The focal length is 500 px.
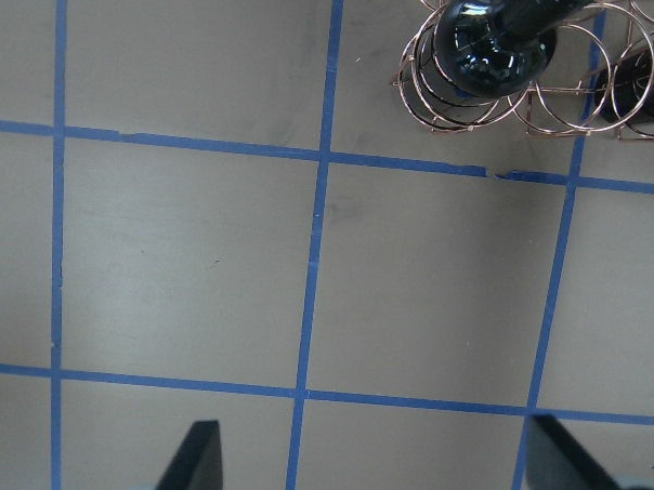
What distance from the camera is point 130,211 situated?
477 millimetres

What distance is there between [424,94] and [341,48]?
3.93 inches

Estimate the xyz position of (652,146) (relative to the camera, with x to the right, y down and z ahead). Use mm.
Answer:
(307, -93, 465)

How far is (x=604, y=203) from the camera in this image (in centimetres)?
47.4

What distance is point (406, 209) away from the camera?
0.476 metres

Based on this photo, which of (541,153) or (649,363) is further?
(649,363)

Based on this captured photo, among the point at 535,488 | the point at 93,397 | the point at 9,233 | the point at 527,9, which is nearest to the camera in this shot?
the point at 535,488

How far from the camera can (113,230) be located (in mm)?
481

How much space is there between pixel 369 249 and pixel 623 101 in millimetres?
246

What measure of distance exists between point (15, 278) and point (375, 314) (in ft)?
1.152

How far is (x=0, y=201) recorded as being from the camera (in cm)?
47.6

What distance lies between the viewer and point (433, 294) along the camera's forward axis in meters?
0.491

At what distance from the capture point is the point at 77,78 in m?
0.455

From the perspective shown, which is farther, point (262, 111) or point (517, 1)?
point (262, 111)

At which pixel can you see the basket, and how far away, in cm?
(547, 109), 43.4 cm

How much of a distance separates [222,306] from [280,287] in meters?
0.061

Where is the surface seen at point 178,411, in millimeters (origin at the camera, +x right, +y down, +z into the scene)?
(-152, 170, 515)

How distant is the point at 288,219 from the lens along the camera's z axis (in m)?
0.478
